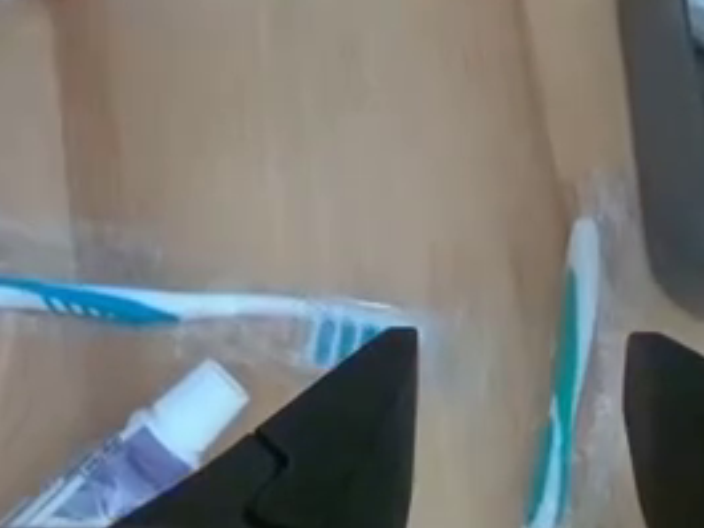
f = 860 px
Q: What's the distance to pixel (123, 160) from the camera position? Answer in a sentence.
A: In this image, the depth of pixel (123, 160) is roughly 244 millimeters.
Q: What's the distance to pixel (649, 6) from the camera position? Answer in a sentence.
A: The distance between the camera and pixel (649, 6) comes out to 235 millimeters.
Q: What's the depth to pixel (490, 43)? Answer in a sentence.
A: The picture puts pixel (490, 43) at a depth of 258 millimeters.
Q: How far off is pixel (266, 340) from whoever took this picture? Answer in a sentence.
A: The picture puts pixel (266, 340) at a depth of 240 millimeters.
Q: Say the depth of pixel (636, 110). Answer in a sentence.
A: The z-distance from the camera to pixel (636, 110) is 252 millimeters.
